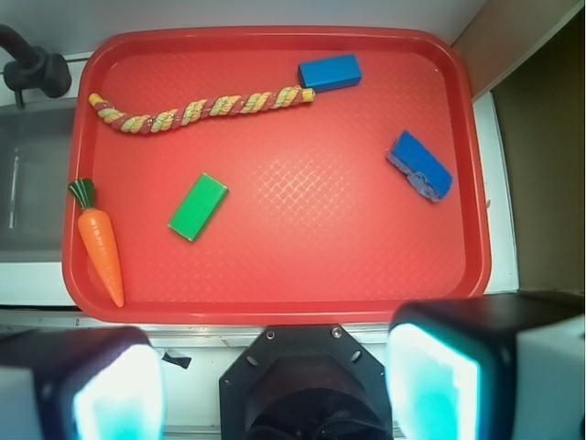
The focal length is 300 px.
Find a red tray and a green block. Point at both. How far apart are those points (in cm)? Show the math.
Red tray: pixel (274, 307), depth ≈ 28.1 cm
Green block: pixel (198, 208), depth ≈ 28.5 cm
Offset across the image ≈ 11.7 cm
Depth offset = 28.5 − 28.1 = 0.4 cm
Total distance = √(offset across the image² + depth offset²) = √(11.7² + 0.4²) = 11.7 cm
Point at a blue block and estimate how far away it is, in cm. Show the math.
Position in the image: (330, 73)
Edges: (301, 78), (360, 68)
Span in pixels = √((360 − 301)² + (78 − 68)²) = 60 px
True span ≈ 6.4 cm
Depth = focal length × true span / span in pixels = 300 × 6.4 / 60 = 32.0 cm
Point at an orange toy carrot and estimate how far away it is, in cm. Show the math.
Position in the image: (99, 242)
Edges: (77, 180), (124, 302)
Span in pixels = √((124 − 77)² + (302 − 180)²) = 131 px
True span ≈ 12.4 cm
Depth = focal length × true span / span in pixels = 300 × 12.4 / 131 = 28.4 cm
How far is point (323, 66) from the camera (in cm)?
30.9
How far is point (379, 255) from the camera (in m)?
0.298
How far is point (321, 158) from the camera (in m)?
0.306
